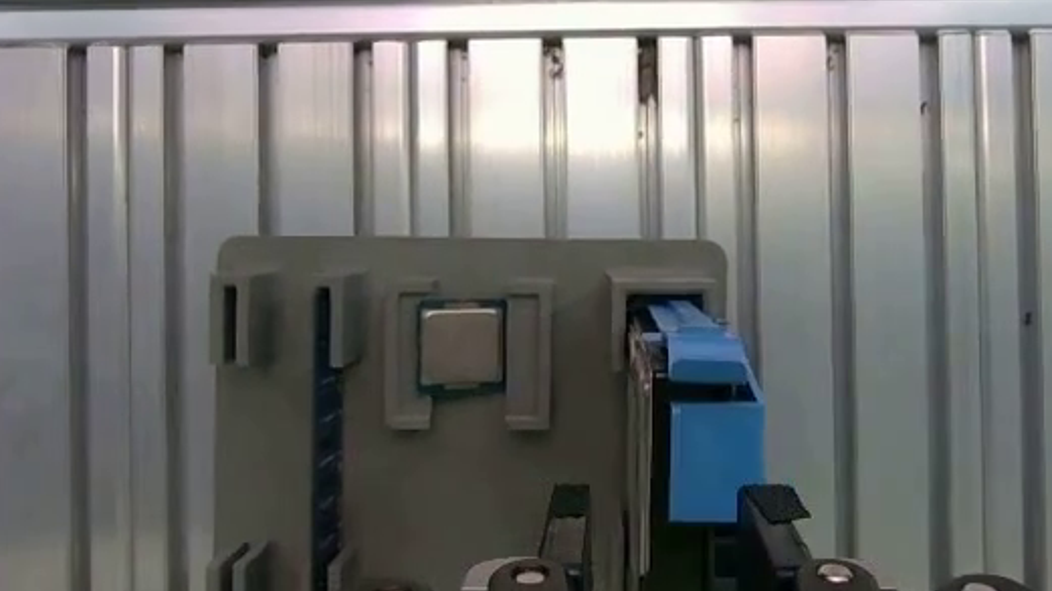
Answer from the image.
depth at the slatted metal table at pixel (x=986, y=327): 0.339 meters.
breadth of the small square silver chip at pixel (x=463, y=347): 0.032 meters.
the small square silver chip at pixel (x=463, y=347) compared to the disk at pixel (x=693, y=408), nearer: The disk.
